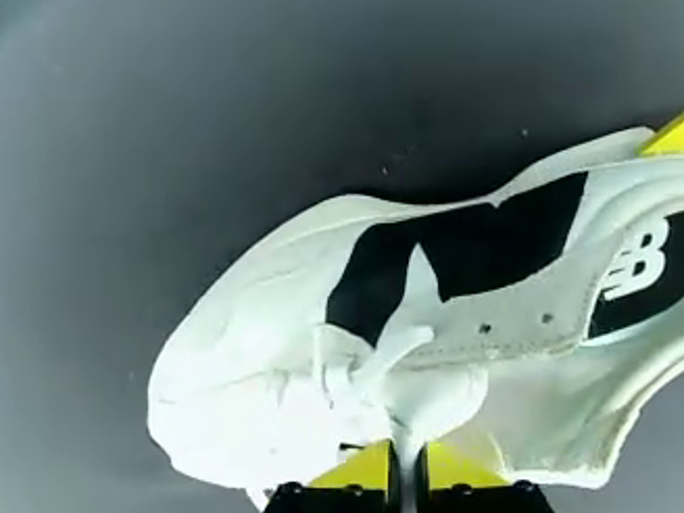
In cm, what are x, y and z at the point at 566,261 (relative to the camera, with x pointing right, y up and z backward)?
(6.4, -0.1, -11.6)

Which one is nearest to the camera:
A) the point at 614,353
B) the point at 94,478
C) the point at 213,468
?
the point at 614,353

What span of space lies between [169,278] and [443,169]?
0.14 m

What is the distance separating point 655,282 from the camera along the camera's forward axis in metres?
0.16

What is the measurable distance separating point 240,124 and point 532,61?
0.14 meters

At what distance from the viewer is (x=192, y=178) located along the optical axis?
0.658 ft

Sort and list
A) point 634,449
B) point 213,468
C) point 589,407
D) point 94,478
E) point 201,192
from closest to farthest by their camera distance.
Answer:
point 589,407, point 213,468, point 201,192, point 634,449, point 94,478

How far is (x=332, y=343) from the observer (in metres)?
0.15

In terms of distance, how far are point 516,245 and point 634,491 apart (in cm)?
26.3

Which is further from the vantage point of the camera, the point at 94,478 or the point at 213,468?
the point at 94,478

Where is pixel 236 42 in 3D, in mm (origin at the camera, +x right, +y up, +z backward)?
(-52, 99, -185)

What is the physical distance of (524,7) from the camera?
6.77 inches

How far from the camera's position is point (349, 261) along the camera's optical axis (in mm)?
160

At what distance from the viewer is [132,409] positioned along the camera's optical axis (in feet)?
0.77

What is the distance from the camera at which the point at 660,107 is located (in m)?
0.18

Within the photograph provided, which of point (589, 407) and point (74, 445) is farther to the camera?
point (74, 445)

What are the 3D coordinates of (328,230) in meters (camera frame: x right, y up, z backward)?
(-0.006, 0.010, -0.178)

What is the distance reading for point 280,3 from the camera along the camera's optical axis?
0.588 ft

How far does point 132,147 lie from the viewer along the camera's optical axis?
0.650ft

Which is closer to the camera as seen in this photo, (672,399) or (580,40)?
(580,40)

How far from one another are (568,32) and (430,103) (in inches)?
3.14

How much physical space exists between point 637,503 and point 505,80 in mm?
318

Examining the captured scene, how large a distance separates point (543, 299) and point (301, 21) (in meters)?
0.16
